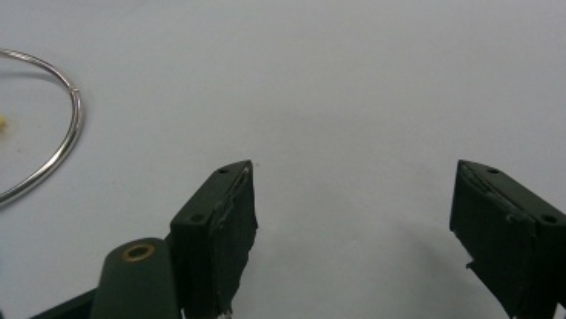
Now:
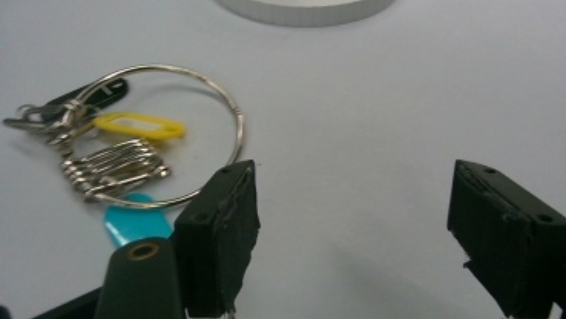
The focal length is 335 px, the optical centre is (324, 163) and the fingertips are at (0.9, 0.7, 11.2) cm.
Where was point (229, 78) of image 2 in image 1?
[67, 57]
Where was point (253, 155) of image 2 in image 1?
[95, 143]
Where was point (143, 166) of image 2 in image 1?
out of view
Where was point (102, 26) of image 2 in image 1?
out of view
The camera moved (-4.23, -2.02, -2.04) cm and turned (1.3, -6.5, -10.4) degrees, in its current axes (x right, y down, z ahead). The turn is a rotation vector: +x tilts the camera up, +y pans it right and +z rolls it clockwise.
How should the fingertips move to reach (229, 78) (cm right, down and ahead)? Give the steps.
In image 1: (67, 57)
Lens distortion: small
With the camera's turn undone = (67, 57) rotated by (-1.3, 6.5, 10.4) degrees = (144, 35)
Disparity in x = 144 - 229 = -85 px
Pixels from centre = 144 - 324 = -180 px
Depth = (focal length · move right - pixels from centre · move ahead) / disparity = (335 · (-4.23) - (-180) · (-2.04)) / (-85) = (-1417.05 - 367.2) / (-85) = -1784.25 / (-85) = 21.0 cm
Right of the camera = (x - centre x) · depth / focal length = (229 - 324) · 21.0 / 335 = -6.0 cm
Down from the camera = (y - centre y) · depth / focal length = (78 - 163) · 21.0 / 335 = -5.3 cm
Offset = (right, down, depth) - fingertips = (-6.0, -5.3, 21.0) - (0.9, 0.7, 11.2) = (-6.9, -6.0, 9.8) cm
Would the fingertips close on that exact spot? no
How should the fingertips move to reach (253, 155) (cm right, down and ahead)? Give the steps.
In image 1: (95, 143)
Lens distortion: small
With the camera's turn undone = (95, 143) rotated by (-1.3, 6.5, 10.4) degrees = (153, 117)
Disparity in x = 153 - 253 = -100 px
Pixels from centre = 153 - 324 = -171 px
Depth = (focal length · move right - pixels from centre · move ahead) / disparity = (335 · (-4.23) - (-171) · (-2.04)) / (-100) = (-1417.05 - 348.84) / (-100) = -1765.89 / (-100) = 17.7 cm
Right of the camera = (x - centre x) · depth / focal length = (253 - 324) · 17.7 / 335 = -3.8 cm
Down from the camera = (y - centre y) · depth / focal length = (155 - 163) · 17.7 / 335 = -0.4 cm
Offset = (right, down, depth) - fingertips = (-3.8, -0.4, 17.7) - (0.9, 0.7, 11.2) = (-4.7, -1.1, 6.5) cm
Would the fingertips close on that exact spot? no
